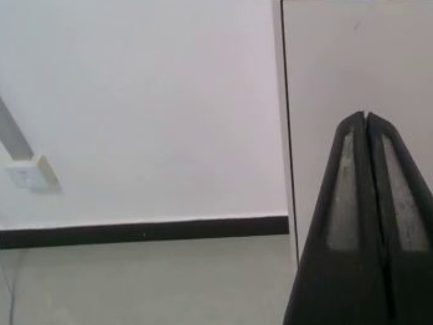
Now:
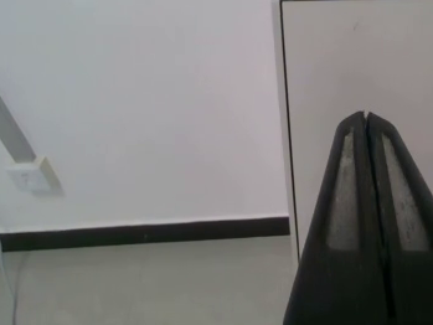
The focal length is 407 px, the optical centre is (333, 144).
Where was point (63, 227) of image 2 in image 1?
[61, 225]
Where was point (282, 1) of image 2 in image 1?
[283, 0]
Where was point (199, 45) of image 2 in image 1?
[198, 43]
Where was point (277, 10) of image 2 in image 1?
[277, 9]
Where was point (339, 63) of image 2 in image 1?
[340, 63]
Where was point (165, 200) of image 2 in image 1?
[164, 198]
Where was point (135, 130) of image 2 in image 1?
[134, 128]
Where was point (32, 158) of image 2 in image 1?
[30, 155]
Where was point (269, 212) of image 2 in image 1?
[268, 211]
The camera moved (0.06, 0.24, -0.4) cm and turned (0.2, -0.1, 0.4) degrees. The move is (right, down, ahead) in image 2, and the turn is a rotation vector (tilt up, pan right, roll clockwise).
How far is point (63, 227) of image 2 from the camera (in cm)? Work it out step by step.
Match in image 1: (61, 225)
Lens distortion: small
Without the rotation = (61, 225) rotated by (-0.2, 0.1, -0.4) degrees = (62, 228)
Shift in x = 62 - 63 = -1 px, too small to triangulate
Depth by eye ≈ 97.4 cm
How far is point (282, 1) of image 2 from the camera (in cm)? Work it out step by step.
Match in image 1: (283, 0)
Lens distortion: small
Without the rotation = (283, 0) rotated by (-0.2, 0.1, -0.4) degrees = (283, 2)
Shift in x = 283 - 282 = 1 px, too small to triangulate
Depth by eye ≈ 40.7 cm
